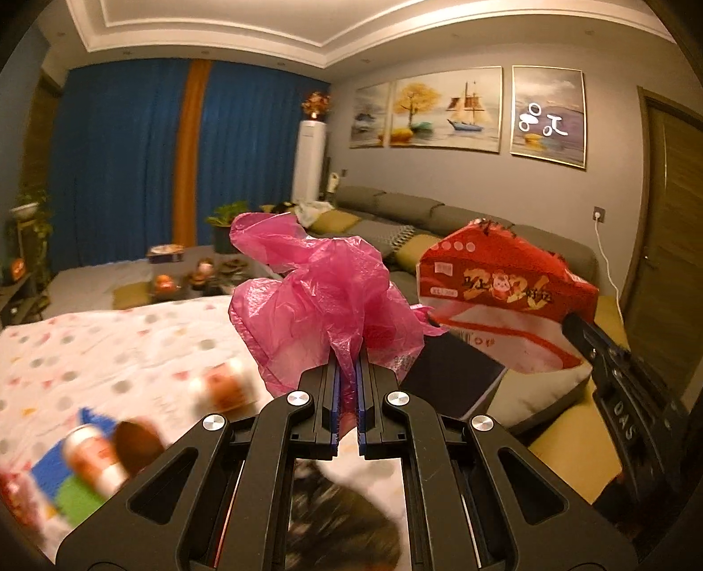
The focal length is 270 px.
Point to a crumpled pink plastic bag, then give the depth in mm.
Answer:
(325, 290), 118 mm

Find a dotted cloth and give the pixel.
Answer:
(84, 352)

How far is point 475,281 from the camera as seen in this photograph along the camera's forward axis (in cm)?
20.5

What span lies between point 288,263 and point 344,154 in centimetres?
340.0

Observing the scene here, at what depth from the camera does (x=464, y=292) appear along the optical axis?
217 mm

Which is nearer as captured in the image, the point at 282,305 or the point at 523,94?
the point at 282,305

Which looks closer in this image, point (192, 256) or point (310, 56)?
point (192, 256)

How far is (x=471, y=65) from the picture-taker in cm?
159.2

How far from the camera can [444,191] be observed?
7.030ft

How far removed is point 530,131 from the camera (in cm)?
141.7

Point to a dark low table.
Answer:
(170, 295)

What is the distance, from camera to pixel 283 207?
2784mm

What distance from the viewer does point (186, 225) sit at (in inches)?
106.40

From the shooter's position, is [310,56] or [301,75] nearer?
[310,56]

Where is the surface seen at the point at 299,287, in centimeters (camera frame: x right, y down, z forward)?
(-2.3, 0.1, 12.0)

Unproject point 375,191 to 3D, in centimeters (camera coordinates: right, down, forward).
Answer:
(24.9, -95.2, 262.6)

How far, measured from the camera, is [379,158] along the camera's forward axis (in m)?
2.67

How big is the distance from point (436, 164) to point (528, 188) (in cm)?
87.3

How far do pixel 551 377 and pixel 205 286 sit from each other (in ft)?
4.39

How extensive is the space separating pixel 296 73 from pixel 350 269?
3943mm
